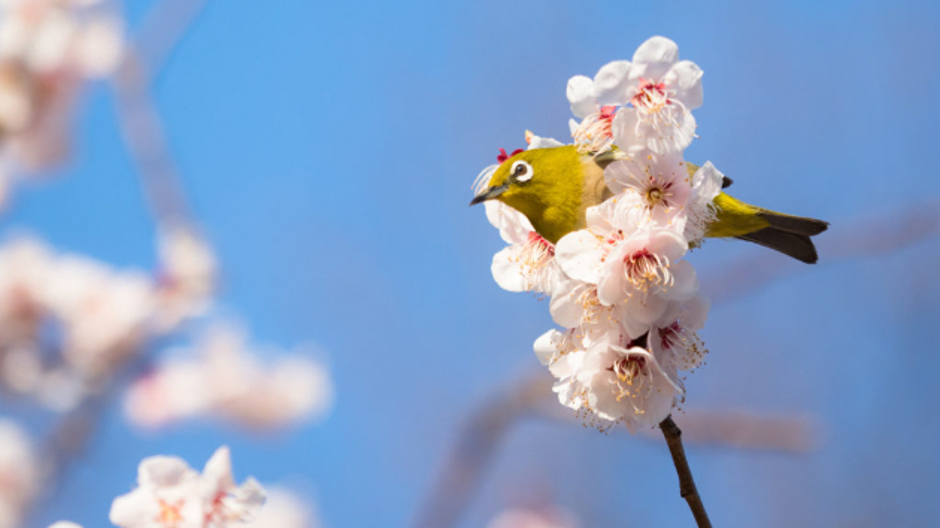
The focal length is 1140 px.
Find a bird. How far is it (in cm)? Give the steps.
Position in the image: (584, 187)
Edges: (491, 178), (825, 228)
Size in the image = √((825 - 491)² + (228 - 178)²) = 338 px
Real size ≈ 10.2 cm
Distance from the camera = focal length × real size / size in the image = 1140 × 10.2 / 338 = 34.4 cm
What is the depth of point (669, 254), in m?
0.308
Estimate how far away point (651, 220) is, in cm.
31.3
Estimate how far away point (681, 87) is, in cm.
31.7
